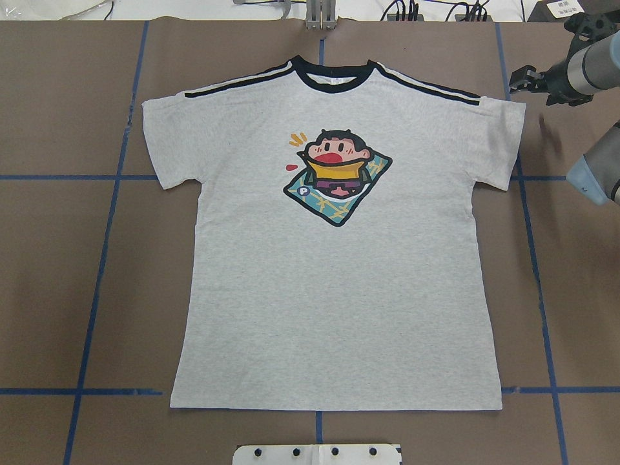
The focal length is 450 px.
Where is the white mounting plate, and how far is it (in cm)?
(280, 454), 70.8 cm
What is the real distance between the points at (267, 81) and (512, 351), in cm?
72.5
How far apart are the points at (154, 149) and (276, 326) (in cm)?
44.0
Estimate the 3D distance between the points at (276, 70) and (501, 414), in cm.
80.2
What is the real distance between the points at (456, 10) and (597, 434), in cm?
100.9
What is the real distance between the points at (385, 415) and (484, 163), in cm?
51.5
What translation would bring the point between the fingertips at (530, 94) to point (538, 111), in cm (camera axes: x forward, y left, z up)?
4.0, -3.4, -2.4
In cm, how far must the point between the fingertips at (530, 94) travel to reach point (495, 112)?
7.3
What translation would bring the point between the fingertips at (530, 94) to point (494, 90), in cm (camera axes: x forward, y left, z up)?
5.9, 5.3, 2.8
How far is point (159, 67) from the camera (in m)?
0.980
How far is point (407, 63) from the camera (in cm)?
100.0
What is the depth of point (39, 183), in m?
0.891
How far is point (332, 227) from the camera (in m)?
0.857
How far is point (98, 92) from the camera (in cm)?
97.3
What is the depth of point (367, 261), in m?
0.835
